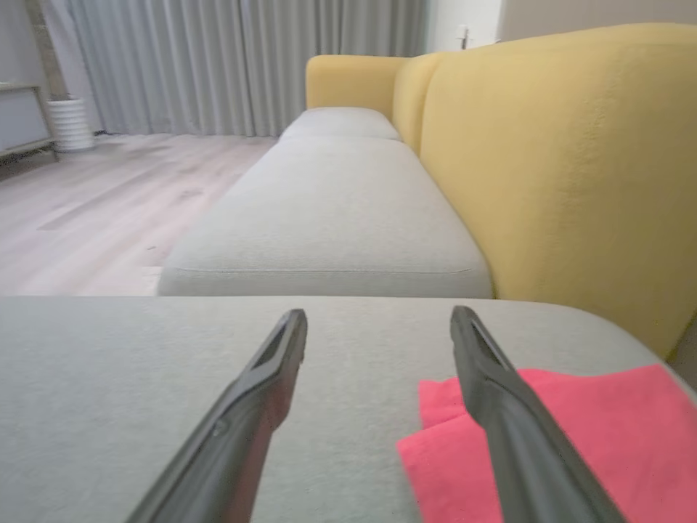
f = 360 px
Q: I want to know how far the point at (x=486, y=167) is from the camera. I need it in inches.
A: approximately 27.4 in
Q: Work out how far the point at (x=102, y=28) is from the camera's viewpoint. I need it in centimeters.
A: approximately 324.4 cm
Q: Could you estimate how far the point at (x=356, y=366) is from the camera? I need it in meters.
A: approximately 0.302 m
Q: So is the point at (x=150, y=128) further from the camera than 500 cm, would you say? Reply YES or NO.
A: NO
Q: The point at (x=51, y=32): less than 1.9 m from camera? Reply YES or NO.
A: NO
